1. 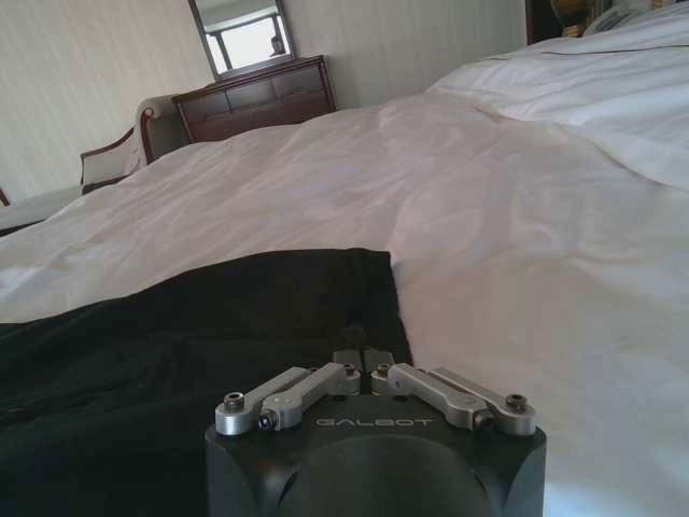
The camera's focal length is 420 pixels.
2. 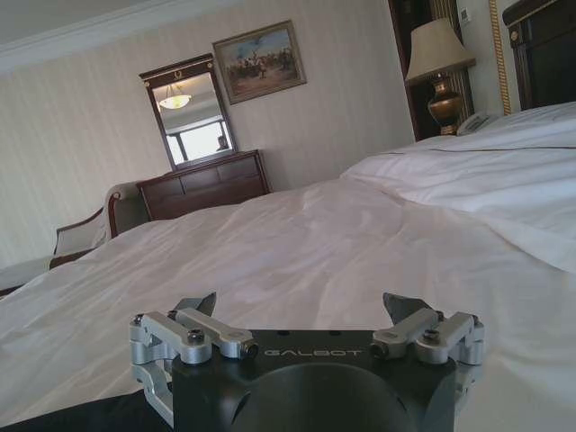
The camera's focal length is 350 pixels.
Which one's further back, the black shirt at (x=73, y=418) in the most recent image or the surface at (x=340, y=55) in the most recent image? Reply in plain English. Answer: The surface at (x=340, y=55) in the most recent image sits farther back.
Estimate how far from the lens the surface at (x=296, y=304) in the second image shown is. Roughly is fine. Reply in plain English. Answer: About 18 inches from the camera.
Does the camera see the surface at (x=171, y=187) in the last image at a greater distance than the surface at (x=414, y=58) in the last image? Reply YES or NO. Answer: YES
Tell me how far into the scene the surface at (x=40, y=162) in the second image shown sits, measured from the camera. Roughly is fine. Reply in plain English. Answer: I'd say 142 inches.
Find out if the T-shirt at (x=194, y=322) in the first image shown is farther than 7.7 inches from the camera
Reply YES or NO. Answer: YES
